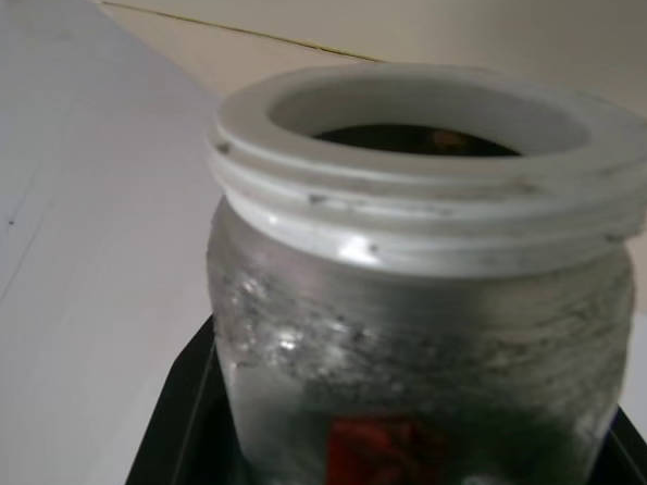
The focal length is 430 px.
> Depth reading at the point at (620, 424)?
6.5 centimetres.
> What depth does the camera see the point at (380, 210) at?
7.1 centimetres.
> Find the distance between the point at (448, 241) and the camera.
7.1 centimetres.
> depth of the point at (394, 189)
7.3 centimetres.
> What is the depth value of the point at (418, 249)?
7.0 centimetres.
> From this vantage point, how far off is the point at (607, 445)?
6.4 centimetres.
> how far away is the point at (213, 396) from the camera in this shot
6.1 centimetres.
